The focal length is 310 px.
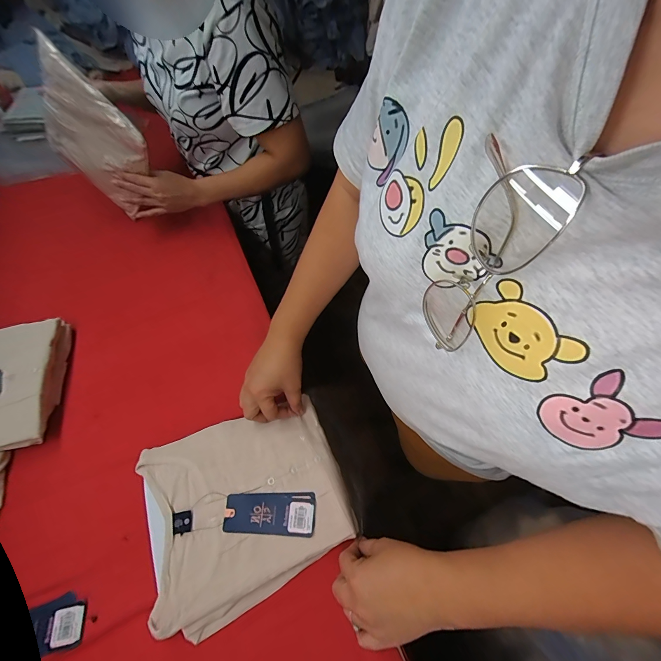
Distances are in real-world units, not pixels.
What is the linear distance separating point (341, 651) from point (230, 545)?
0.182 metres

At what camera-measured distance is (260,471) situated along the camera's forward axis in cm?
44.8

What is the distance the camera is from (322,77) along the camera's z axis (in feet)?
4.201

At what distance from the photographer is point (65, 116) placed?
0.550 metres

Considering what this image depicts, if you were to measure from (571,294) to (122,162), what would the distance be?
2.462 feet

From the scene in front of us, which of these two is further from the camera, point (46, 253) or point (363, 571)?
point (46, 253)

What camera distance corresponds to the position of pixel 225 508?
418 millimetres

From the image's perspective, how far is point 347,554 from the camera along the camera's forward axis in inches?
14.43

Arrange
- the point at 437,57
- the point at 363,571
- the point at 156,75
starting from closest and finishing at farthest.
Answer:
the point at 437,57, the point at 363,571, the point at 156,75

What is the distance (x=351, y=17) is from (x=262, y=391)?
5.067 ft

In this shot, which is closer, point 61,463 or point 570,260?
point 570,260

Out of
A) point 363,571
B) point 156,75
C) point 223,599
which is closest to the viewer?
point 363,571

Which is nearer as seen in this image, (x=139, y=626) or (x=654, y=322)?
(x=654, y=322)

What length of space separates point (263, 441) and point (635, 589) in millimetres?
413

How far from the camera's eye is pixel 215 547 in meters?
0.403

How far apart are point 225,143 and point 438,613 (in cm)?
81.4

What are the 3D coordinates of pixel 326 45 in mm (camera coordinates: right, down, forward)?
(-16, -1161, 1259)

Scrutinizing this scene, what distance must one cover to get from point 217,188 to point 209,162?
8.0 cm

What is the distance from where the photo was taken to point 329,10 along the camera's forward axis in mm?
1170

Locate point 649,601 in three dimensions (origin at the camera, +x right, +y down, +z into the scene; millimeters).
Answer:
(245, 208, 237)

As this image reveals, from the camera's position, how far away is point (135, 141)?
0.545 metres

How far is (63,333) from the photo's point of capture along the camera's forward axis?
542 millimetres

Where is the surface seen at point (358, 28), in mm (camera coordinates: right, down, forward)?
(115, -1227, 1252)
